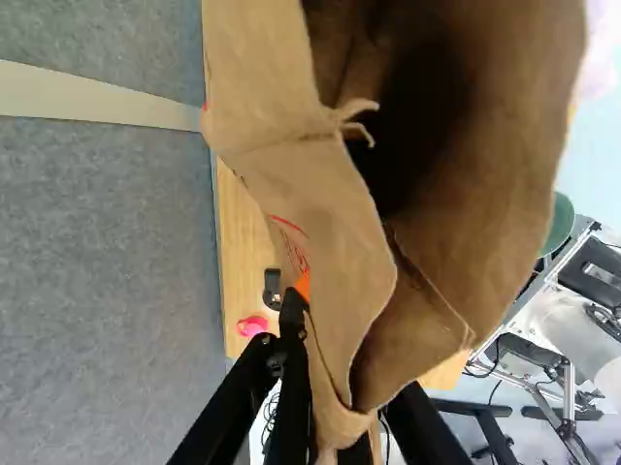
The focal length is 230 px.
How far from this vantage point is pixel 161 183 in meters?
0.353

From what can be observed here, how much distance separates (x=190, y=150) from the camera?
1.344ft

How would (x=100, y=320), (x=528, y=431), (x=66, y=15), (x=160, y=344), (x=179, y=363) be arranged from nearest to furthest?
(x=66, y=15), (x=100, y=320), (x=160, y=344), (x=179, y=363), (x=528, y=431)

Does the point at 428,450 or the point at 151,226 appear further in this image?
the point at 151,226

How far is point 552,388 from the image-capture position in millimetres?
820

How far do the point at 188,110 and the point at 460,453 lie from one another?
1.662 feet

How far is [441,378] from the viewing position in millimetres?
587

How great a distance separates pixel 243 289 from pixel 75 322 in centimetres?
30.6

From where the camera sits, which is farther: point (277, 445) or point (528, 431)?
point (528, 431)

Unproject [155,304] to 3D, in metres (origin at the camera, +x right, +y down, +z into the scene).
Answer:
(-0.262, 0.103, 0.374)

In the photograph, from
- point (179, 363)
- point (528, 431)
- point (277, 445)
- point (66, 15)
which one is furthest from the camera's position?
point (528, 431)

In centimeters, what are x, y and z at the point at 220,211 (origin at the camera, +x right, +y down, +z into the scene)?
(-20.0, -6.1, 47.9)

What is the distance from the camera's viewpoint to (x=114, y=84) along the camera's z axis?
0.257 metres

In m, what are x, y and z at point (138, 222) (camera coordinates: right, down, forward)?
(-0.248, -0.026, 0.319)

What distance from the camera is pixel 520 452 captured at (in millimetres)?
1758

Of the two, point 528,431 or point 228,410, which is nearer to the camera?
point 228,410

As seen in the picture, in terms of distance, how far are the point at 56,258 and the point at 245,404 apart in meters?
0.262

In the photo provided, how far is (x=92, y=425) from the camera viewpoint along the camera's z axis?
279 mm

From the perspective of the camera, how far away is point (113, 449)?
0.314 m

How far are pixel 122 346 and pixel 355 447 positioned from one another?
0.379 m

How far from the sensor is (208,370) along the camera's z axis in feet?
1.911

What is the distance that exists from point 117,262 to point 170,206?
11.9cm

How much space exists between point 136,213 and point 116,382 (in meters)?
0.234
